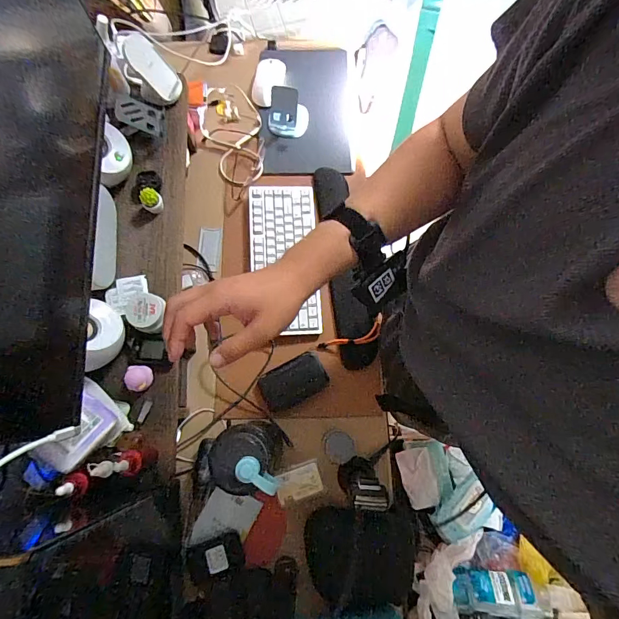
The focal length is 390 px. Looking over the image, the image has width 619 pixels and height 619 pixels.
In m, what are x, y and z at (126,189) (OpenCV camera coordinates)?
(-0.338, -0.221, 0.721)

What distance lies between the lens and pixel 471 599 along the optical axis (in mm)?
752

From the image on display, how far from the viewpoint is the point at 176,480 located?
2.215 feet

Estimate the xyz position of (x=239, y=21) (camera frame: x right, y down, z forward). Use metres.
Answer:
(-0.160, -0.657, 0.891)

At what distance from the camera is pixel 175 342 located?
36.4 cm

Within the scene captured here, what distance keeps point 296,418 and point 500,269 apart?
511 mm

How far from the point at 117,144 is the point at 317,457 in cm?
65.4

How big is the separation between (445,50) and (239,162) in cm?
92.6

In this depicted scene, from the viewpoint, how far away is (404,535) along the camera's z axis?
32.91 inches

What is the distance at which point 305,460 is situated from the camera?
2.261ft

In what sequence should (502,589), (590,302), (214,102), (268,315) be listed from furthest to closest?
(214,102)
(502,589)
(268,315)
(590,302)

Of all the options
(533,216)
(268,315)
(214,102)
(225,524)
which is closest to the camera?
(533,216)

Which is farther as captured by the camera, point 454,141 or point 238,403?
point 238,403

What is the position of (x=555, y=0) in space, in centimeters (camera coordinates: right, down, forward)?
(15.6, -19.7, 24.9)

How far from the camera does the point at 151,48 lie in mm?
734

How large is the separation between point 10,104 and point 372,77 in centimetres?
91.4

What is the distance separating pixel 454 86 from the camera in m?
1.406

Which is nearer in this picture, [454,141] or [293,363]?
[454,141]

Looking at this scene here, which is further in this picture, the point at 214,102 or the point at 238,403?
the point at 214,102

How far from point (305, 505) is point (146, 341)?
1.271ft

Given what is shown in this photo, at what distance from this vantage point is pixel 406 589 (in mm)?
787

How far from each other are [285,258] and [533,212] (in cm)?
21.3

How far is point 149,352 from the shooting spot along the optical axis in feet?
2.111
